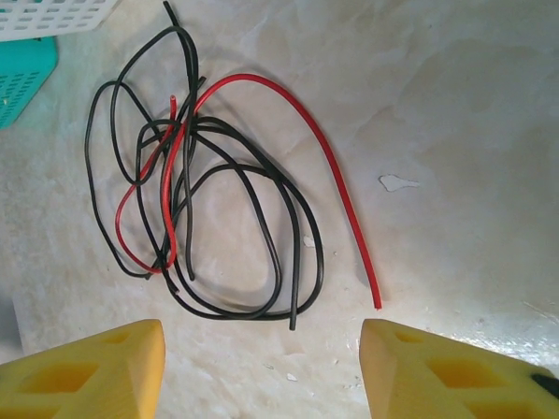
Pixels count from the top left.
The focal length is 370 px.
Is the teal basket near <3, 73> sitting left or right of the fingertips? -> left
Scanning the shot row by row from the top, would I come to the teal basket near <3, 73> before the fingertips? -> yes
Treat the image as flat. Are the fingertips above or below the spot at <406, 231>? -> below
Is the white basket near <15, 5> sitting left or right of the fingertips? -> left
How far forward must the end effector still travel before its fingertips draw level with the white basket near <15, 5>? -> 16.1 centimetres
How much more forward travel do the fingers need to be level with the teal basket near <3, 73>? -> 25.8 centimetres
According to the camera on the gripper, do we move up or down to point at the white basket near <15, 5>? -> up
